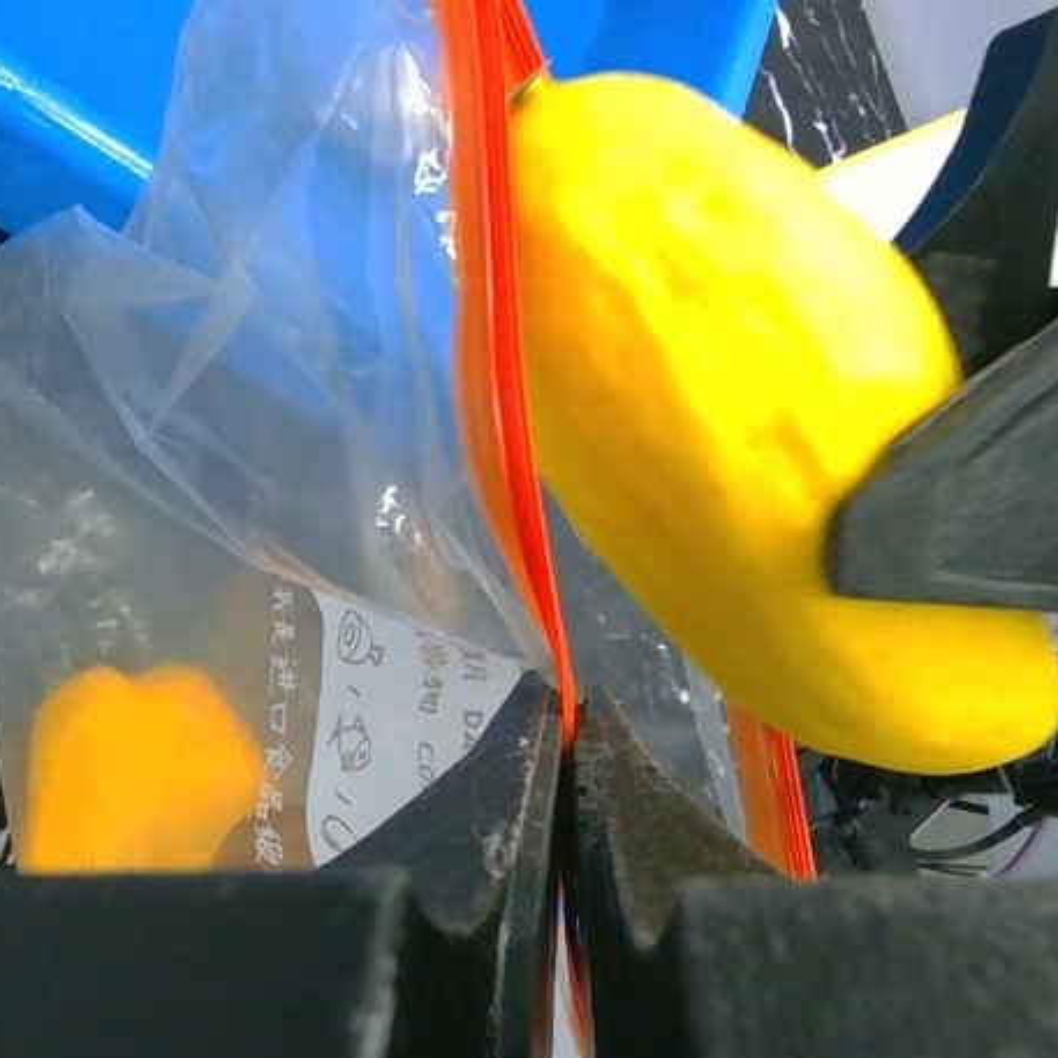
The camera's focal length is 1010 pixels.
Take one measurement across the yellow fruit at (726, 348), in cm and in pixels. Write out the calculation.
Physical size: about 10.3 cm
Edges: (633, 75), (867, 761)
Size in pixels = sqrt((867 - 633)^2 + (761 - 75)^2) = 725 px
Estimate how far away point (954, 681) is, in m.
0.143
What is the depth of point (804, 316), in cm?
12.4
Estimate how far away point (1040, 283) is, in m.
0.196
